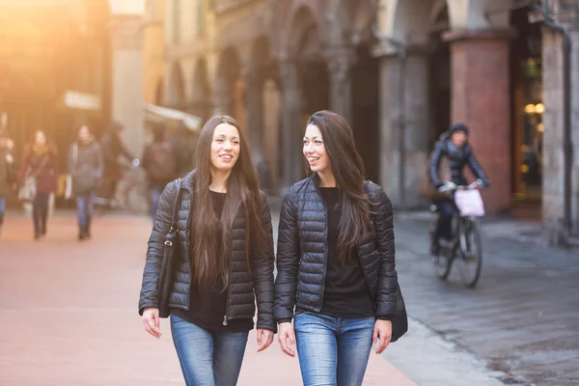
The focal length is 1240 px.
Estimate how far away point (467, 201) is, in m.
11.383
